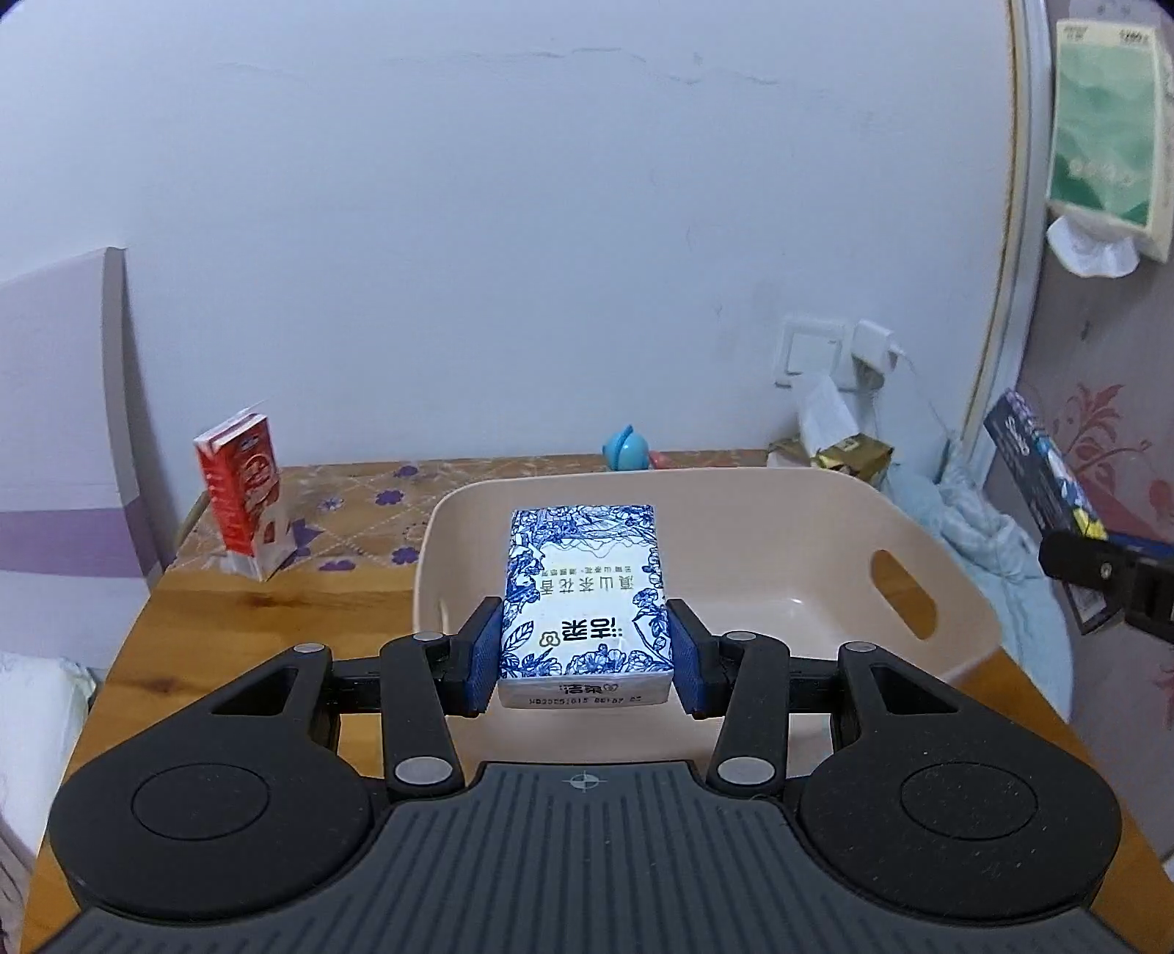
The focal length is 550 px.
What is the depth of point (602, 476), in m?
0.34
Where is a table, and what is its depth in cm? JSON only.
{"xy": [243, 624], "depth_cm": 35.1}
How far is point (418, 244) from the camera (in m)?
0.49
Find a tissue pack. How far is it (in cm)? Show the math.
Pixel: (585, 587)
Endpoints: (505, 606), (664, 606)
Apparent size = 664 - 505 = 159 px
Physical size ~ 4.1 cm
Distance = focal length * physical size / apparent size = 550 * 4.1 / 159 = 14.2 cm
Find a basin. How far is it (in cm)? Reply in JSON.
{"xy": [843, 514], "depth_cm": 36.7}
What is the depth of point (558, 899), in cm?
4.1
